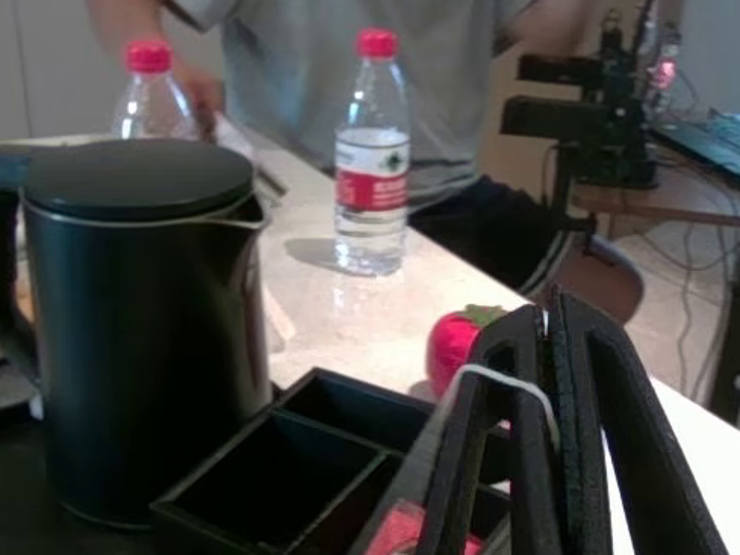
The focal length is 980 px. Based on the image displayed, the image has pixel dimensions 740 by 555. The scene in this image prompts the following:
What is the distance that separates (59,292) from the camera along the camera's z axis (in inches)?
20.04

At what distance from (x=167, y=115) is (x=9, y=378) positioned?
0.23 metres

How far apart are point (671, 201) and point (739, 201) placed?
90mm

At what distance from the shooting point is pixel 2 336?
2.025 ft

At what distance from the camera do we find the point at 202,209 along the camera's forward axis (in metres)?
0.49

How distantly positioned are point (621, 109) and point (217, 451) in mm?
955

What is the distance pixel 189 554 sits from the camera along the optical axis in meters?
0.45

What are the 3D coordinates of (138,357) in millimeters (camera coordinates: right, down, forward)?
(-118, 42, 510)

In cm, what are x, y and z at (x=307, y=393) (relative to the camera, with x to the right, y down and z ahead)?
(-3.3, 6.3, 52.7)

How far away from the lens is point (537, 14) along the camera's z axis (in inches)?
58.27

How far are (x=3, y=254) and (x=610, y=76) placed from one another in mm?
935

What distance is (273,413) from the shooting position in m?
0.51

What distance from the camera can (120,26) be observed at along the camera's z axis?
3.668 ft

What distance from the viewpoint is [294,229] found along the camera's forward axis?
989 mm

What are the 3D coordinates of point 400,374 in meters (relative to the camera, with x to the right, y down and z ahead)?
(0.023, 0.072, 0.720)

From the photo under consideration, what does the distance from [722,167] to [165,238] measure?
1.05 metres

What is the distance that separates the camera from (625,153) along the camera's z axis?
1298mm
